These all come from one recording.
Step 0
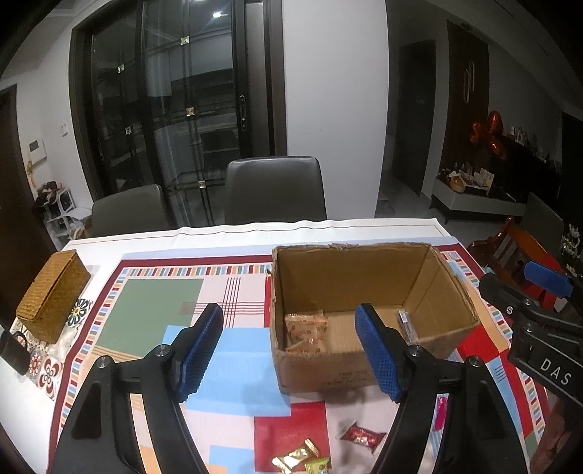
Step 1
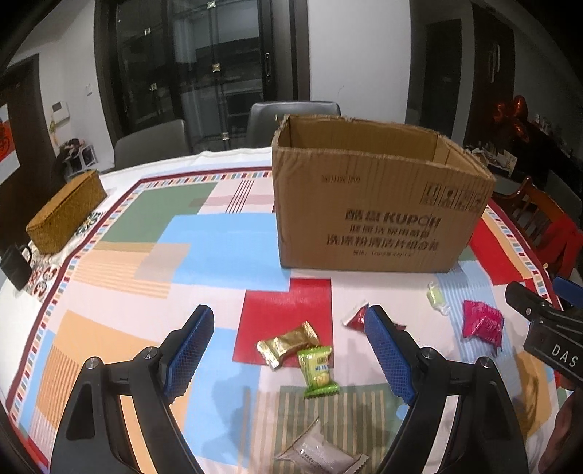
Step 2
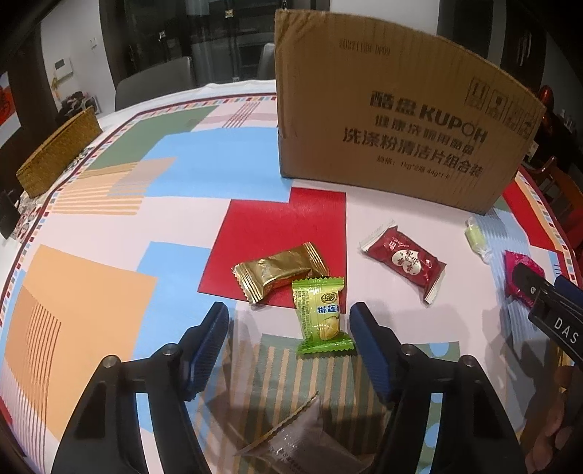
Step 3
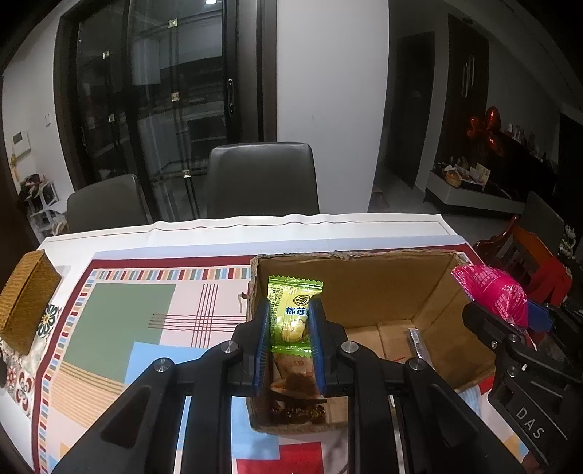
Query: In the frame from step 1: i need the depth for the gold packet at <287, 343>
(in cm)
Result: About 19.6 centimeters.
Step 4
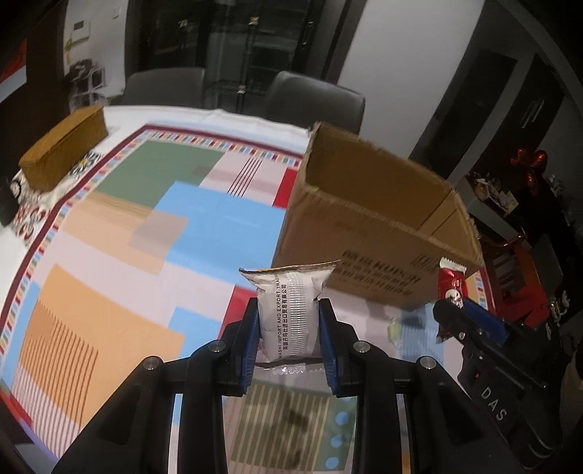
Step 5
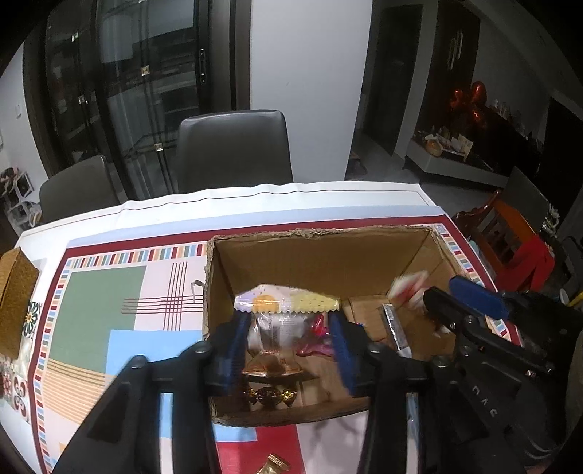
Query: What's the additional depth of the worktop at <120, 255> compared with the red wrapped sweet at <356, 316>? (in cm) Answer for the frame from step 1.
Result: About 9.6 centimeters.
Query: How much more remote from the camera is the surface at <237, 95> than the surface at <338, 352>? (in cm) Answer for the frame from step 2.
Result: About 27.9 centimeters.
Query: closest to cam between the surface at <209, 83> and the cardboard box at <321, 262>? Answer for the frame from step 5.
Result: The cardboard box at <321, 262>.
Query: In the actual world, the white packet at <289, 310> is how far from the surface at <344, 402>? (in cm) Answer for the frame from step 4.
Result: About 20.7 centimeters.
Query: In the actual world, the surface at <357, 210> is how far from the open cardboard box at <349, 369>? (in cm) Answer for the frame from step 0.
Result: About 137.6 centimeters.
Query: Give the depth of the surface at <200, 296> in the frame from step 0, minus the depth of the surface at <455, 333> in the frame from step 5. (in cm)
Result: 32.6 centimeters.
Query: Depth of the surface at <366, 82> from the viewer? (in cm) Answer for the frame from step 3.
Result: About 90.0 centimeters.
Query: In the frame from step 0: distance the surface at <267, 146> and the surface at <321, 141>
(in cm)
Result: About 33.5 centimeters.
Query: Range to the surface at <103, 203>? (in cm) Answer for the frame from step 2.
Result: About 20.1 centimeters.
